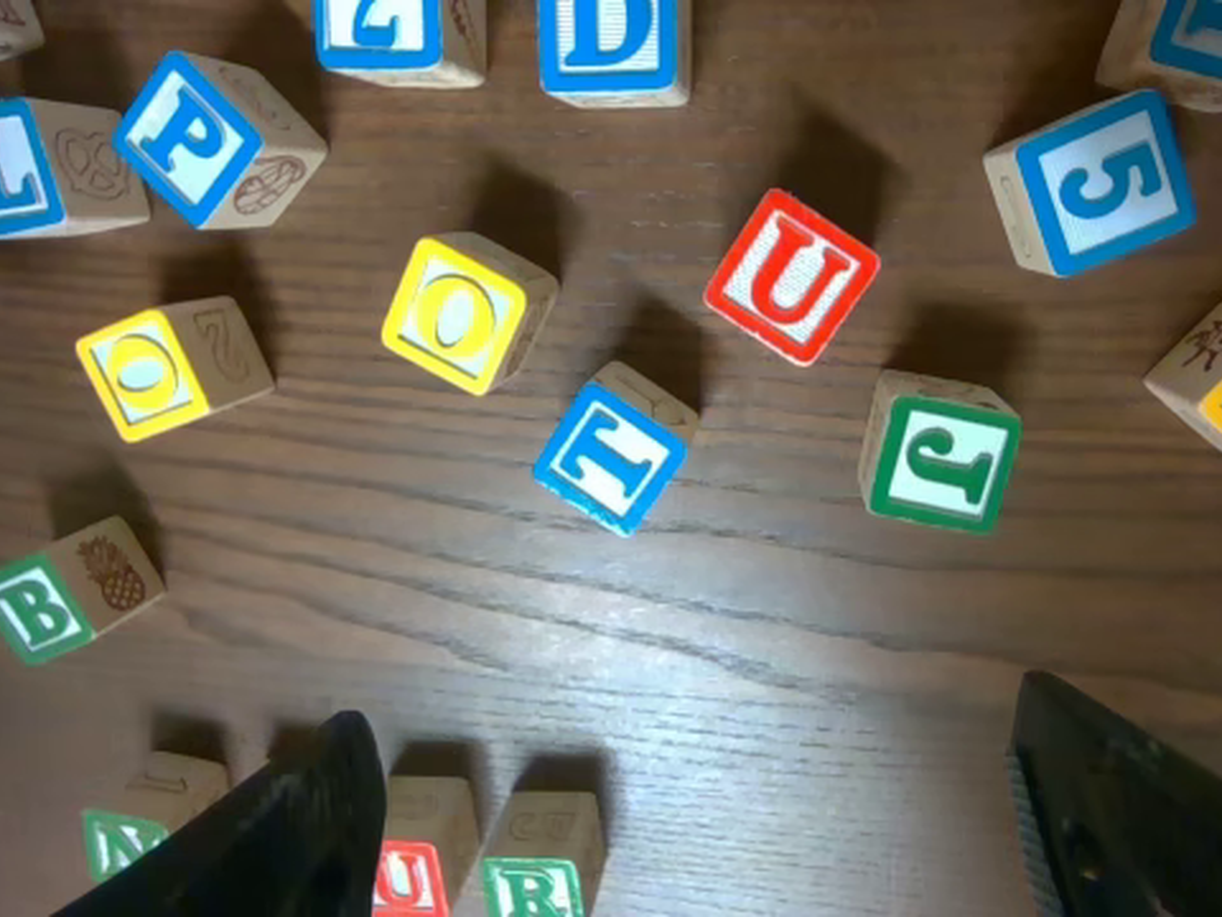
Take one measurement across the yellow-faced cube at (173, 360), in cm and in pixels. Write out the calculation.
True size ≈ 3.0 cm
Opposite edges: (153, 308), (196, 420)
Size in the image = √((196 − 153)² + (420 − 308)²) = 120 px
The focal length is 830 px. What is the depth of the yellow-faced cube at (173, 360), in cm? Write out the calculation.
Depth = focal length × true size ÷ size in the image = 830 × 3.0 ÷ 120 = 20.8 cm
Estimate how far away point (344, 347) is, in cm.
23.7
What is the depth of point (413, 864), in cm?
24.9
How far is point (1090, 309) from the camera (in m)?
0.207
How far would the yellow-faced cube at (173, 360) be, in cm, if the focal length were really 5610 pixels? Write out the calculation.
Depth = focal length × true size ÷ size in the image = 5610 × 3.0 ÷ 120 = 140.2 cm
